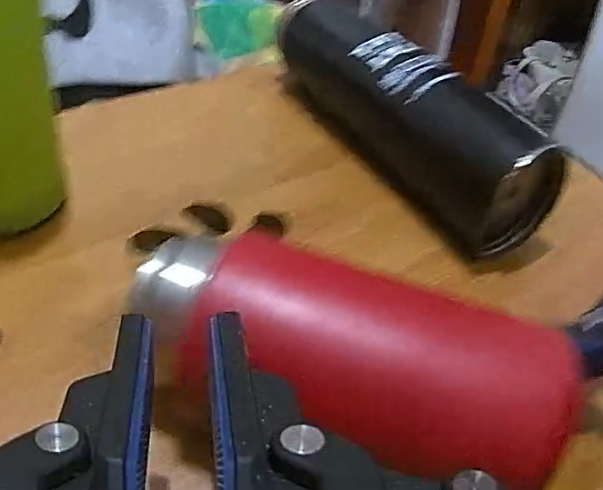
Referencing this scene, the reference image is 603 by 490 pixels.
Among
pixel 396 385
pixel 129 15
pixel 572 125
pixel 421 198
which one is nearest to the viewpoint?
pixel 396 385

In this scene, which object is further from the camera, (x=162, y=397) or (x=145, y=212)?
(x=145, y=212)

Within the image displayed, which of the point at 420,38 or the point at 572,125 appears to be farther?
the point at 572,125

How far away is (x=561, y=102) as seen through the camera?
4.951ft

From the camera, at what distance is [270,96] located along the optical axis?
1.175 ft

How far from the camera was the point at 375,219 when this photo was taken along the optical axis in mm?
274

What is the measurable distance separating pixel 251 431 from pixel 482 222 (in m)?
0.181

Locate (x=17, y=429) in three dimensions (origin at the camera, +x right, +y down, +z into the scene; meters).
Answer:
(-0.090, 0.063, 0.160)

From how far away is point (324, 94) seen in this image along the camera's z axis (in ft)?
1.055

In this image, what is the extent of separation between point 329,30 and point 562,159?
0.155 meters

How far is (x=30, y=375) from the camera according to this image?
0.177 meters

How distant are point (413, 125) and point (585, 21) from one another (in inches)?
71.70

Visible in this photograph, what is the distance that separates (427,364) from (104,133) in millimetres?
239

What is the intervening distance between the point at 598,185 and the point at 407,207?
16.1 centimetres

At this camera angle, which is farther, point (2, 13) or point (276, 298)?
point (2, 13)

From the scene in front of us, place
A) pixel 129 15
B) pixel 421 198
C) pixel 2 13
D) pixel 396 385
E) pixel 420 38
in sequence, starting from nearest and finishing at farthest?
pixel 396 385, pixel 2 13, pixel 421 198, pixel 420 38, pixel 129 15

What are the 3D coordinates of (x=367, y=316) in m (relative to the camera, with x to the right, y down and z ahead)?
(0.017, 0.018, 0.142)

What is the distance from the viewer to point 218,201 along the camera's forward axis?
26.8cm

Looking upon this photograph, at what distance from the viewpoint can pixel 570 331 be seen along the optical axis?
0.175 metres

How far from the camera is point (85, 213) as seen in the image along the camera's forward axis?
24.7 cm

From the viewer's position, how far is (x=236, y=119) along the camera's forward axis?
1.081ft

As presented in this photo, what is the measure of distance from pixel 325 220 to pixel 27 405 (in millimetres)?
158

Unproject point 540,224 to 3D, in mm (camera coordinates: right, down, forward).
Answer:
(125, -8, 272)
